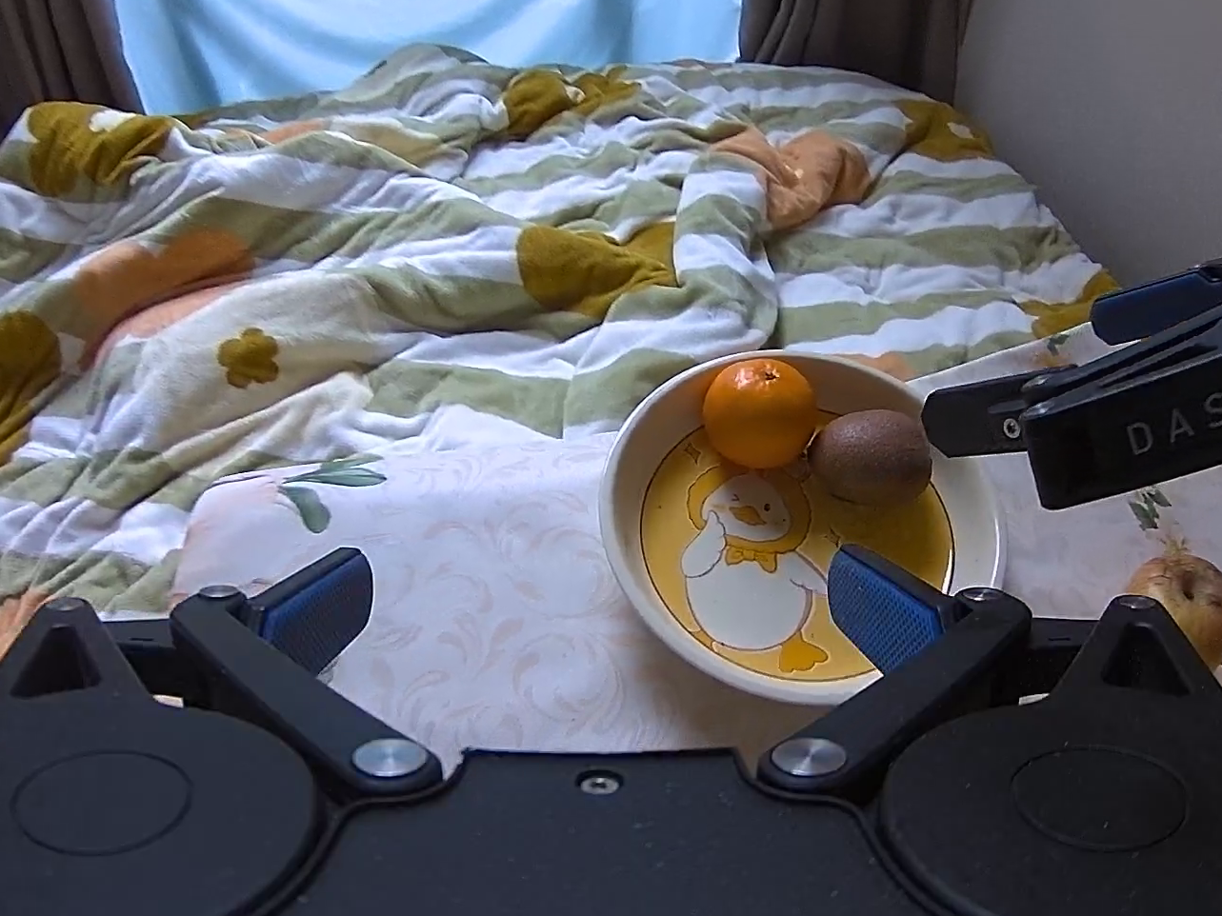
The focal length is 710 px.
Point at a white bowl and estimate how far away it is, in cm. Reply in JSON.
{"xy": [666, 420], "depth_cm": 35.7}
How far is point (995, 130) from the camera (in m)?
1.11
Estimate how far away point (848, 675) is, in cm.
27.1
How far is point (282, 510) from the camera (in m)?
0.35
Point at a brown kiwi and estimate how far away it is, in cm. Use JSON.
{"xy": [872, 455], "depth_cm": 31.7}
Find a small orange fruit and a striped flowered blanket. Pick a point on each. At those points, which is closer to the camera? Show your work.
Small orange fruit: at (761, 403), depth ≈ 33.0 cm
Striped flowered blanket: at (454, 248), depth ≈ 72.9 cm
Compare the depths: 33.0 < 72.9
Answer: small orange fruit
